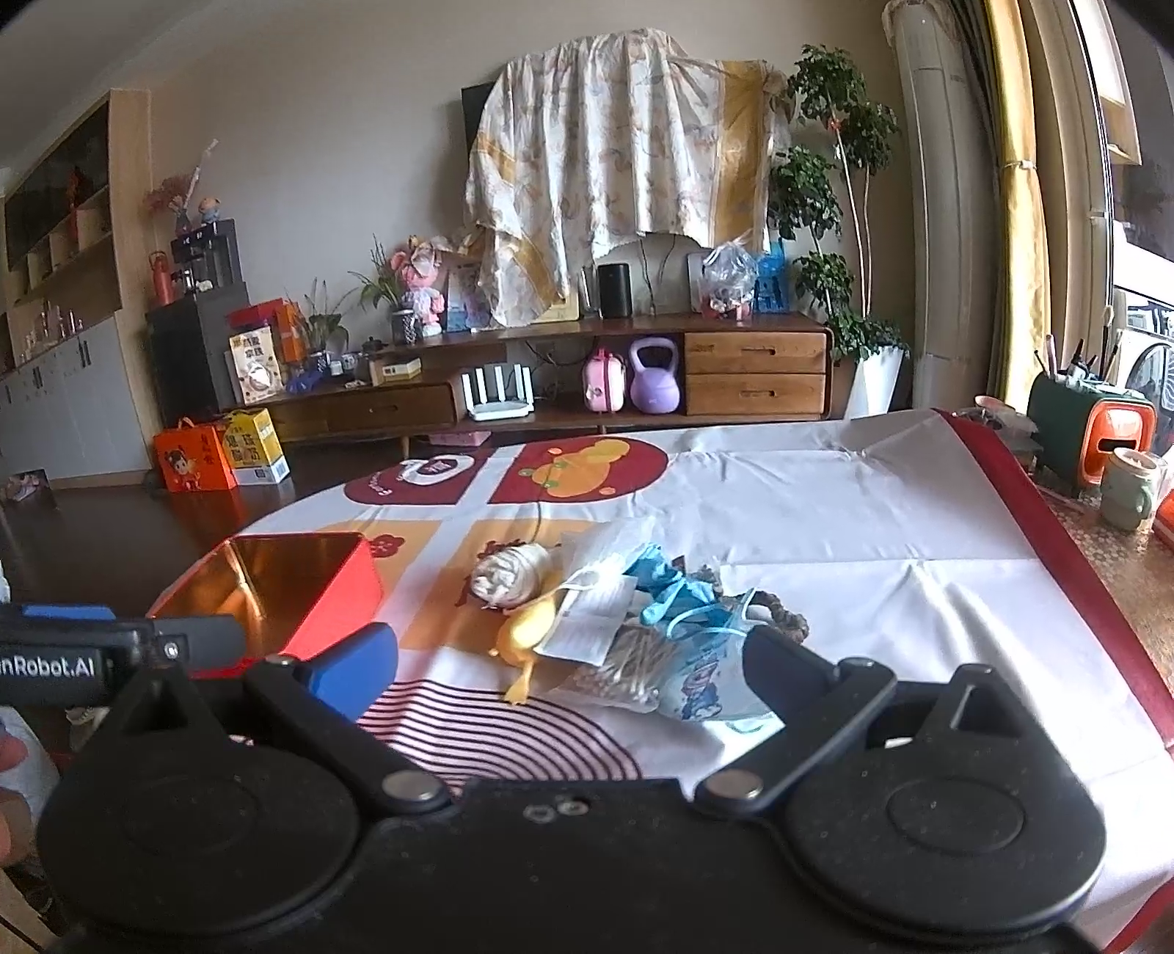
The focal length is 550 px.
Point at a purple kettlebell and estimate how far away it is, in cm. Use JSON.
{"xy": [654, 385], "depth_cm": 186.1}
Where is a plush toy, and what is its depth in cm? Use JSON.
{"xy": [417, 266], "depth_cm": 199.8}
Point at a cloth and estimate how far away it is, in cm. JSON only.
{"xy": [609, 140], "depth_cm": 169.2}
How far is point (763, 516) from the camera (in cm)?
56.1
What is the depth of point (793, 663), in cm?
10.1
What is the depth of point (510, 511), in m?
0.632
